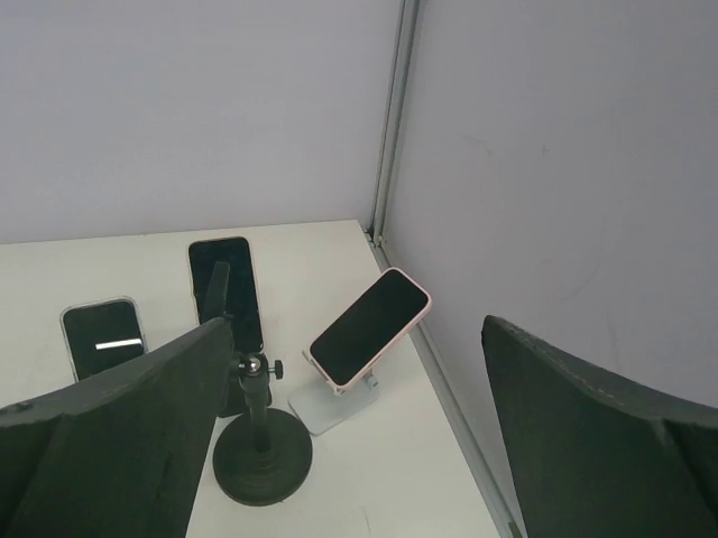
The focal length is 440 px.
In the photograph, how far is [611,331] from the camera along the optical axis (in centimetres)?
37.3

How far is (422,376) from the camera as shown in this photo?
2.027ft

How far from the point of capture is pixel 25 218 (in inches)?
28.73

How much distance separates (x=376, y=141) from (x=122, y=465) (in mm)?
774

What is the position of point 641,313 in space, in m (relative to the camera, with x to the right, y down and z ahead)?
(0.223, 0.030, 0.344)

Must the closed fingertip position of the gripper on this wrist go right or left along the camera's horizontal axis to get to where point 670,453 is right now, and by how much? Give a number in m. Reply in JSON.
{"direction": "right", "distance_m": 0.044}

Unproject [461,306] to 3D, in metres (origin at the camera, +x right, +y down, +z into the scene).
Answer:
(0.142, 0.044, 0.614)

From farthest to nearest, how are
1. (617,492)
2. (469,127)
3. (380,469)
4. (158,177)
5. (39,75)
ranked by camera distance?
(158,177)
(39,75)
(469,127)
(380,469)
(617,492)

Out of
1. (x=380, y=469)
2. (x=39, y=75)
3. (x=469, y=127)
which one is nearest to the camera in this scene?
(x=380, y=469)

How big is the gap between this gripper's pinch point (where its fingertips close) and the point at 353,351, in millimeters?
359

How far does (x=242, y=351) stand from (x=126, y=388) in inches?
18.03

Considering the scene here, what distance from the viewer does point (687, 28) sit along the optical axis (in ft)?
0.964

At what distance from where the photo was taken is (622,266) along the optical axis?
1.173 feet

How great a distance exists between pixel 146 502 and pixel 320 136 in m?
0.735

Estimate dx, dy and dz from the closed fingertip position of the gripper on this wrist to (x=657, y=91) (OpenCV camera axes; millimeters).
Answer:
(219, -152, 167)

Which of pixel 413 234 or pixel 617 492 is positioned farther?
pixel 413 234

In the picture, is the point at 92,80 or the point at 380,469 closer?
the point at 380,469

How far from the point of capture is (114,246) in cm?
76.3

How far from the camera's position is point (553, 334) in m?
0.442

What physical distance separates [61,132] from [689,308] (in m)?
0.809

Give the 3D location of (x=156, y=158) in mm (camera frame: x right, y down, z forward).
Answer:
(-337, -193, 719)

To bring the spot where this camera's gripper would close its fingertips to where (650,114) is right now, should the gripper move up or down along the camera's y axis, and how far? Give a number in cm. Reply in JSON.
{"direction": "up", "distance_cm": 13.7}

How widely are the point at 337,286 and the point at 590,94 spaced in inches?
18.60

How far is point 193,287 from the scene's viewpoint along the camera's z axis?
0.501m

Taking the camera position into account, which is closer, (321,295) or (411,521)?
(411,521)

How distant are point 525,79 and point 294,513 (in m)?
0.517

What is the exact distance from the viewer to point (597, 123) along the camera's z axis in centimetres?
36.9
